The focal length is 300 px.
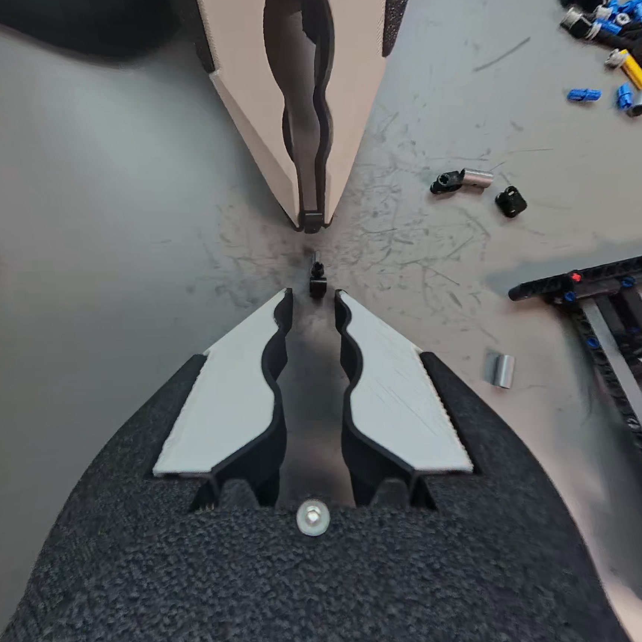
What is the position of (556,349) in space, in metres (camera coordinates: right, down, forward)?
(0.124, 0.015, 0.160)

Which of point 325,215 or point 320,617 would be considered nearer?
point 320,617

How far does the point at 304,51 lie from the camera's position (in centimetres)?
17.7

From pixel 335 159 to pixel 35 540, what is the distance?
0.693ft

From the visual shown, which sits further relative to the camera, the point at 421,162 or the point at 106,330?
the point at 421,162

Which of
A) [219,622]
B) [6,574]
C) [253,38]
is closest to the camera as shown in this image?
[219,622]

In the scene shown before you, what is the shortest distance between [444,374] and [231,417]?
60 mm

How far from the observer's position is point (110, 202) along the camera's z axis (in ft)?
0.512

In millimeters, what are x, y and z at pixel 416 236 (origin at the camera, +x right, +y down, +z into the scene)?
(52, -46, 165)

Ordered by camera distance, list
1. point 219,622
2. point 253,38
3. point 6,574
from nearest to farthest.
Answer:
point 219,622 → point 253,38 → point 6,574

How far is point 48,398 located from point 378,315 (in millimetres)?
164

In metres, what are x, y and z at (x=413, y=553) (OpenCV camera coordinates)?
(0.015, 0.036, 0.047)

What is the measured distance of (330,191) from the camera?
0.134 m

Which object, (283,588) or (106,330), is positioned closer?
(283,588)

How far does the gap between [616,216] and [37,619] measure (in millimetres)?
267

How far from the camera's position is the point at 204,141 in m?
0.165

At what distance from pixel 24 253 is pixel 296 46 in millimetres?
187

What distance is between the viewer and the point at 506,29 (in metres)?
0.188

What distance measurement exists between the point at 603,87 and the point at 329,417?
25.6 centimetres

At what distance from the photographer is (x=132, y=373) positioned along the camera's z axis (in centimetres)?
14.5

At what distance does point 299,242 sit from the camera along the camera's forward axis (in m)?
0.160

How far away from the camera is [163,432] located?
0.228 ft

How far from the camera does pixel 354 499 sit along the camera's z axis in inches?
5.61
